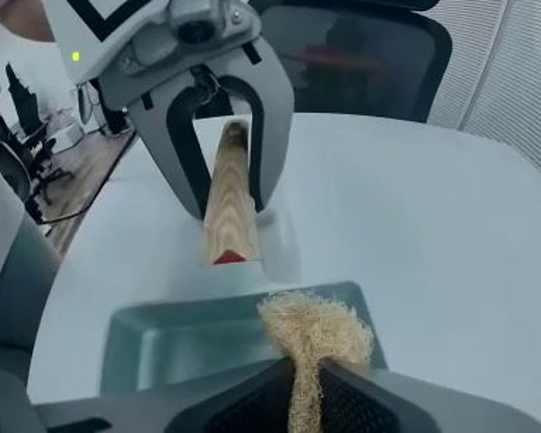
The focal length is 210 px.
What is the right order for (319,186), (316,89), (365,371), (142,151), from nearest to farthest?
(365,371) → (319,186) → (142,151) → (316,89)

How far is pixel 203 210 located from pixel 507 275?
0.302 metres

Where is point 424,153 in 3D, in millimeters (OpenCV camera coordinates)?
(254, -120, 307)

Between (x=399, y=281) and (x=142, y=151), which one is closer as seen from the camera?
(x=399, y=281)

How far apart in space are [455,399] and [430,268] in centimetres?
15.1

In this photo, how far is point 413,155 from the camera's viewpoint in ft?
0.977

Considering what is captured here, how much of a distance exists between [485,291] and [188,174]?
272mm

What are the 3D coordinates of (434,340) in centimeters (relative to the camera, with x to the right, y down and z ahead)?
(11.9, 8.8, 11.0)

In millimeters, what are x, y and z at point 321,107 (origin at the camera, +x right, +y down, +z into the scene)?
(115, -266, 495)

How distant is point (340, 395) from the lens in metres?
0.066

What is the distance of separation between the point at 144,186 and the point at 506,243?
0.469 metres

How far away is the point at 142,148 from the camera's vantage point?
0.364 metres

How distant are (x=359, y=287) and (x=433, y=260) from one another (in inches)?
4.22

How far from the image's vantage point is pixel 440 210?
207mm

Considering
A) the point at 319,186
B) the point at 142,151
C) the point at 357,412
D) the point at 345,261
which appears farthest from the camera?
the point at 142,151

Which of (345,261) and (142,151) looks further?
(142,151)

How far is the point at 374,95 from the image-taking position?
1.522 ft

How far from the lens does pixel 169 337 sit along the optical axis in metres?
0.135

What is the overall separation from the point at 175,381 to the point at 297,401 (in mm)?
86

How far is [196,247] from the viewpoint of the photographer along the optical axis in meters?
0.197

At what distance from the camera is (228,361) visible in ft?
0.393

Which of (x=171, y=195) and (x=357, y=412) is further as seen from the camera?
(x=171, y=195)

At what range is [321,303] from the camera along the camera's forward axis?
112 mm
